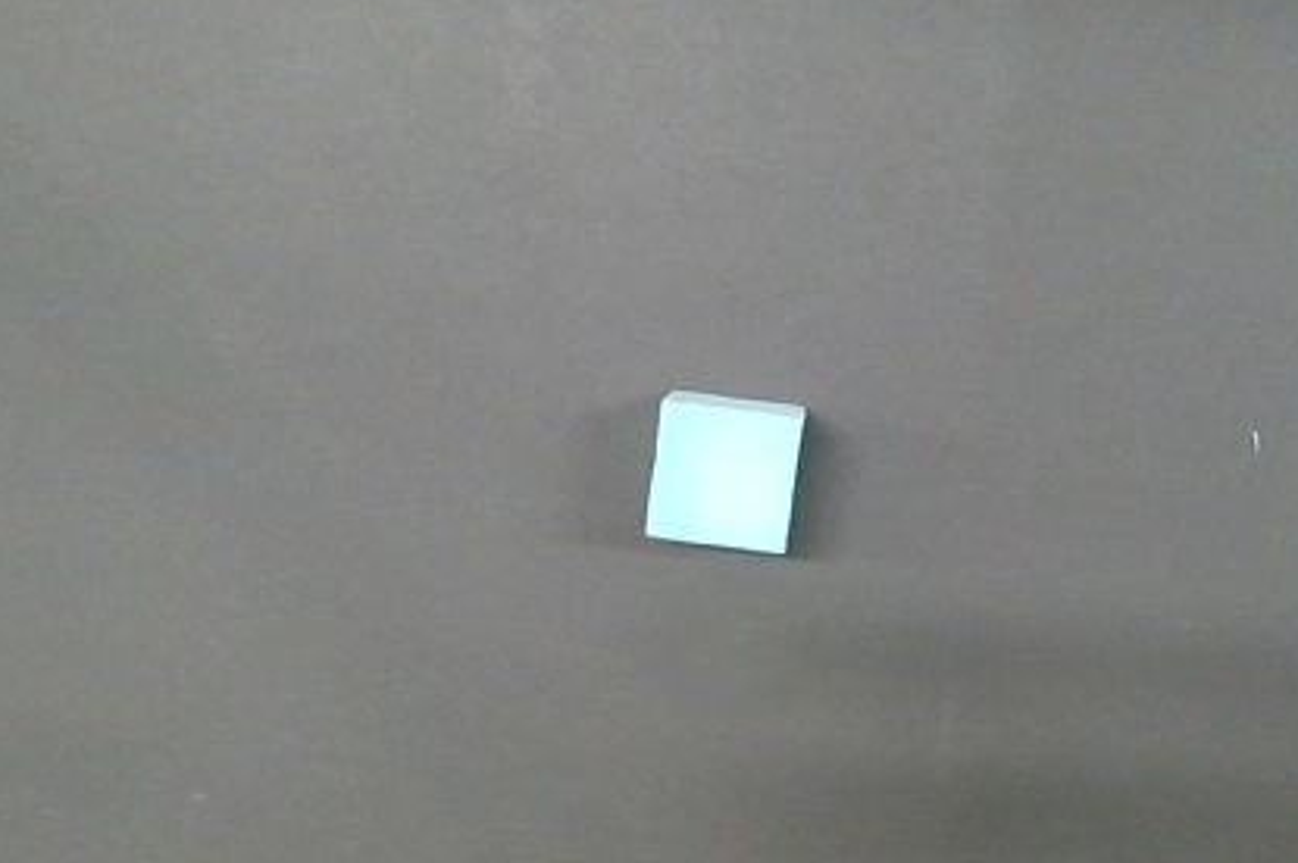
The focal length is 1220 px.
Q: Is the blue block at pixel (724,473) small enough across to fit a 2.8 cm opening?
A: No
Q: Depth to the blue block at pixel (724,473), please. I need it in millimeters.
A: Approximately 508 mm
